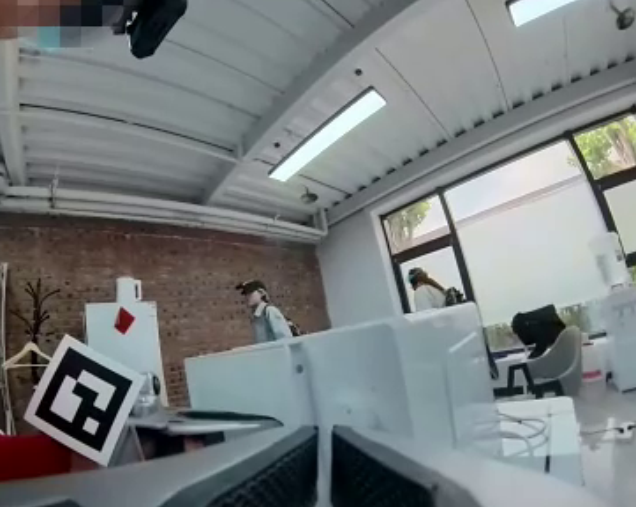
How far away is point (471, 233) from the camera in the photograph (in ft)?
9.46

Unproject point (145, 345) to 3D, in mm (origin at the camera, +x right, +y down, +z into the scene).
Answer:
(-1263, 635, 1656)

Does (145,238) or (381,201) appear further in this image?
(381,201)

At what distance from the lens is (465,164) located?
2.77 metres

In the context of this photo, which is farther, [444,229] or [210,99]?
[444,229]

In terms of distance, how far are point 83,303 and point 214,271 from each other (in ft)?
4.47

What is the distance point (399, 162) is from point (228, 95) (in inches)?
80.76

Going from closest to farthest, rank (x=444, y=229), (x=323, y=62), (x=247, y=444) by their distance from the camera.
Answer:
(x=247, y=444) < (x=323, y=62) < (x=444, y=229)

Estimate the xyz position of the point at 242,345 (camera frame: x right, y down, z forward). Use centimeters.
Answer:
(-85.6, 102.0, 278.9)

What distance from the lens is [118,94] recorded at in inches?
61.46

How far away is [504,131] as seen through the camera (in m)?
2.40

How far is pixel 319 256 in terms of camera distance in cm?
407.2

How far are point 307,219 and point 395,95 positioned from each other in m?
2.16

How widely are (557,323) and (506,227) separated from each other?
3.945 ft

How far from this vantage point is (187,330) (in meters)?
2.45

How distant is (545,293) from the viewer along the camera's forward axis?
229.2cm

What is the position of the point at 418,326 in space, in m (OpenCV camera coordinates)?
(0.080, 0.056, 0.196)

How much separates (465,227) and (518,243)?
24.74 inches

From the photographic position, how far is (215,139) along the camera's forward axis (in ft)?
7.46

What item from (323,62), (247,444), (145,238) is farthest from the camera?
(145,238)

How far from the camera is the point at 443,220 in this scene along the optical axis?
3109 millimetres

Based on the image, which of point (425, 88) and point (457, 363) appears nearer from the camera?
point (457, 363)

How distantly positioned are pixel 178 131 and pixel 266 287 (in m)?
2.00
